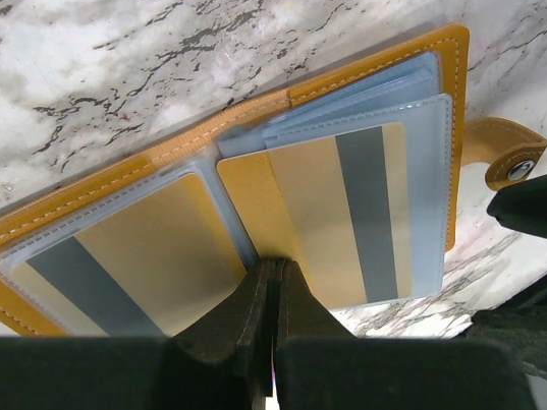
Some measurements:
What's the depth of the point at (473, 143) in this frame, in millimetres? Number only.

149

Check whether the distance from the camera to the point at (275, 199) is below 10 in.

yes

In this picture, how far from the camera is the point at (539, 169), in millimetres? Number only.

194

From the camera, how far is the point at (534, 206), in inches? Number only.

4.7

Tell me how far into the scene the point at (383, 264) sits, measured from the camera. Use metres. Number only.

0.147

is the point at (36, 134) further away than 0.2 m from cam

no

